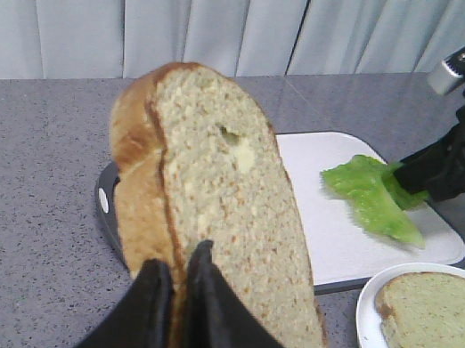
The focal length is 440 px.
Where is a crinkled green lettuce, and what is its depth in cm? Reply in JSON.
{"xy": [364, 180], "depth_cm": 46.9}
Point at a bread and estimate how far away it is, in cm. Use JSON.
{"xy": [421, 306], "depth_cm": 35.6}
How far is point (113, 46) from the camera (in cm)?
63.7
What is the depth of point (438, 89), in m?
0.377
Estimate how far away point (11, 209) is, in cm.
42.4
